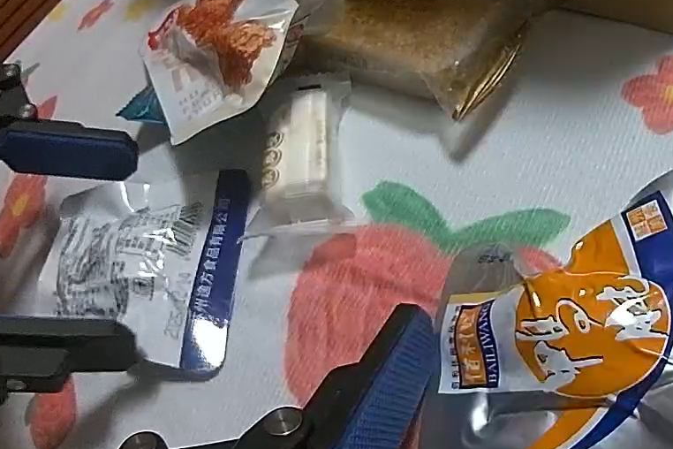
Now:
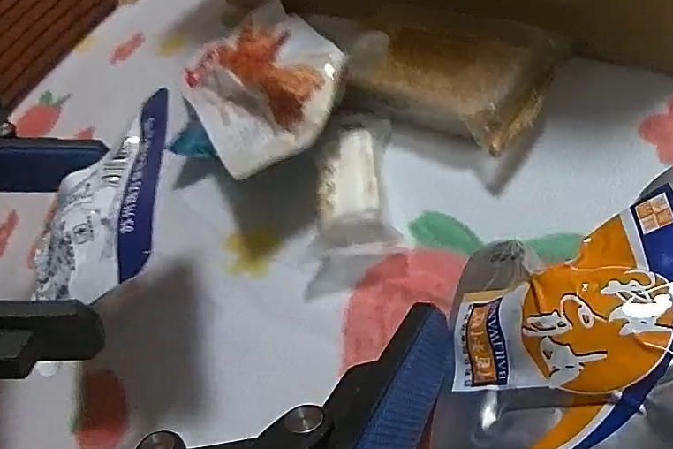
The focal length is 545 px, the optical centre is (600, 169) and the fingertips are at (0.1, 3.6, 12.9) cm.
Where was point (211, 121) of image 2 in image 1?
[163, 85]
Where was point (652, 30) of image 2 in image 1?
out of view
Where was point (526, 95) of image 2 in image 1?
[496, 51]
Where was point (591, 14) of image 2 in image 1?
out of view
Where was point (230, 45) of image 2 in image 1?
[190, 4]
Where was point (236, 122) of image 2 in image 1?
[188, 86]
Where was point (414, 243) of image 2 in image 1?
[367, 219]
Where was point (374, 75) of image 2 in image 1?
[331, 30]
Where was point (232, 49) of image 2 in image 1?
[191, 9]
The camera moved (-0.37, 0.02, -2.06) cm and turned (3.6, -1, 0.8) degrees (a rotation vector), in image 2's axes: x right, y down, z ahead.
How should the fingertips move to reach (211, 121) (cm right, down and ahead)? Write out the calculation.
In image 1: (163, 85)
Lens distortion: too large to triangulate
Depth ≈ 17.5 cm
Right of the camera ≈ -15.4 cm
Down from the camera ≈ -1.9 cm
From the fingertips = (right, down, depth) − fingertips = (-15.4, -1.9, 17.5) − (0.1, 3.6, 12.9) = (-15.5, -5.5, 4.6) cm
Is that point where the fingertips would close? no
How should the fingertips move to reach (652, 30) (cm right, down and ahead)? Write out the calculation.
In image 1: out of view, so can't triangulate
Depth ≈ 19.5 cm
Right of the camera = (x − centre x) × depth / focal length = (652 − 600) × 19.5 / 545 = 1.9 cm
Down from the camera = (y − centre y) × depth / focal length = (30 − 169) × 19.5 / 545 = -5.0 cm
From the fingertips = (right, down, depth) − fingertips = (1.9, -5.0, 19.5) − (0.1, 3.6, 12.9) = (1.8, -8.6, 6.6) cm
Is that point where the fingertips would close? no
